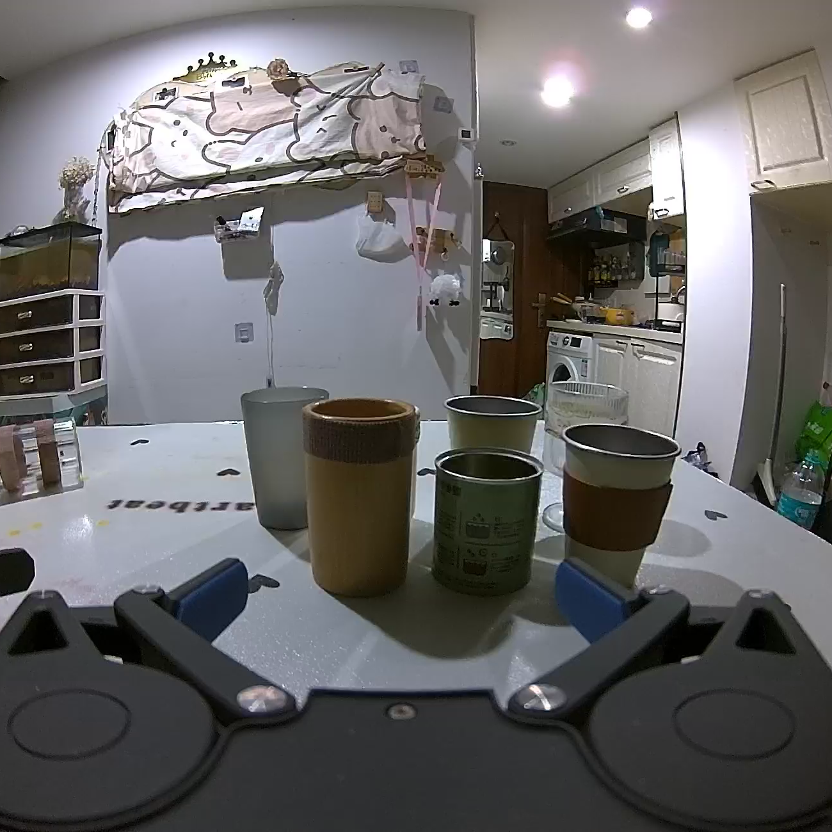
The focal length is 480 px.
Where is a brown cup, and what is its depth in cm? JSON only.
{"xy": [358, 443], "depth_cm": 27.0}
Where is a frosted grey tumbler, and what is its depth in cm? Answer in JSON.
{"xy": [272, 411], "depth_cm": 36.2}
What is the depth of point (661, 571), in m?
0.32
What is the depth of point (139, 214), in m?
1.14
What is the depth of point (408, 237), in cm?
125.0
